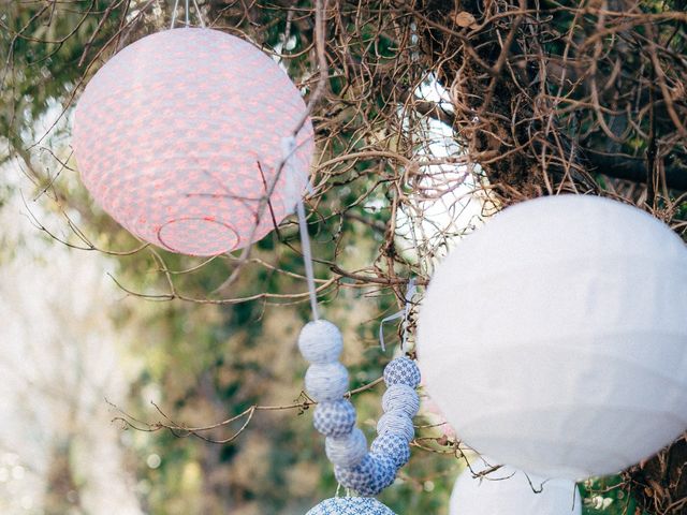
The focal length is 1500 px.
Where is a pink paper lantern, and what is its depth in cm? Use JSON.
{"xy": [191, 142], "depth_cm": 186.4}
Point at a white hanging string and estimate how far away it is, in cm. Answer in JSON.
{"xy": [303, 224], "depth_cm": 185.0}
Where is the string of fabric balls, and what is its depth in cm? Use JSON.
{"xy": [344, 412], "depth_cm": 181.4}
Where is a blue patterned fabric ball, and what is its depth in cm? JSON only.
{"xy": [334, 417], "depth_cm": 181.0}
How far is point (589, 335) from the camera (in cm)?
159.1
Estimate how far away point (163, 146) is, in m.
1.868
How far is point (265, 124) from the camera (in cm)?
190.9
